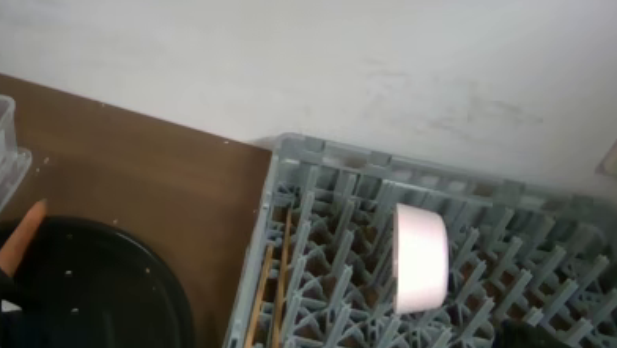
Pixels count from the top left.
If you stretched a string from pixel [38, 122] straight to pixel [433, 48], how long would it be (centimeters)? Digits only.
62.9
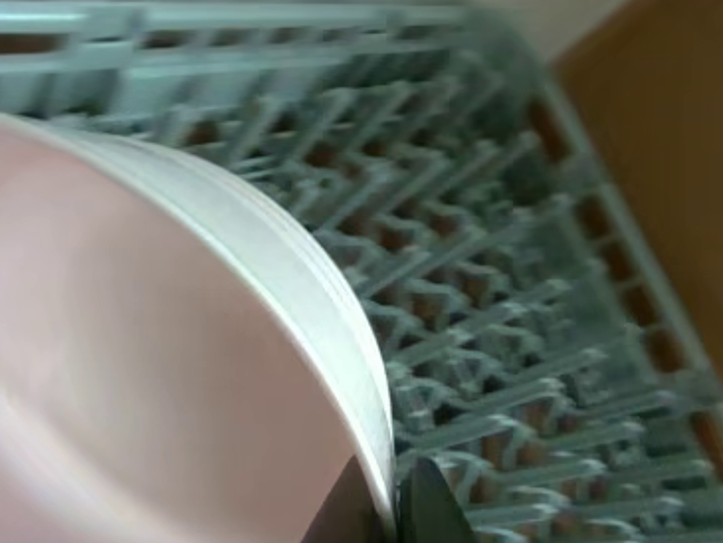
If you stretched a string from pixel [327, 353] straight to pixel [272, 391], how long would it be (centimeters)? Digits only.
4.5
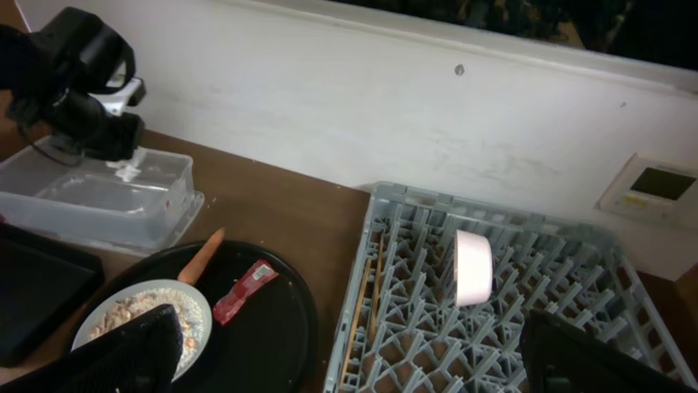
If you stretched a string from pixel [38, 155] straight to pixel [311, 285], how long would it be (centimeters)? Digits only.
61.2
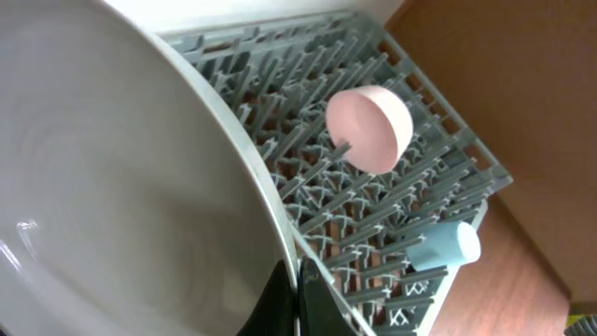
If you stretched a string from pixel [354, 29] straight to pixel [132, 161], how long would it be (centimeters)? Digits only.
64.3
